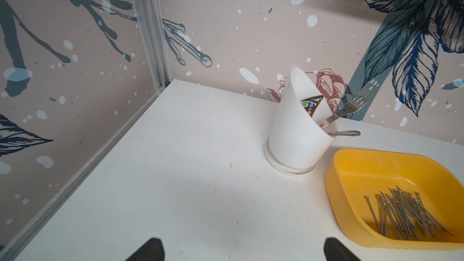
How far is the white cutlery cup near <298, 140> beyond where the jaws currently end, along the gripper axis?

Roughly 197 mm ahead of the tips.

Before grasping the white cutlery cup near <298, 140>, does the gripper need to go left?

nope

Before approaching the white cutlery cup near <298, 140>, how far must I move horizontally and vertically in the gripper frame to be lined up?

Move 86 mm to the right and 32 mm down.

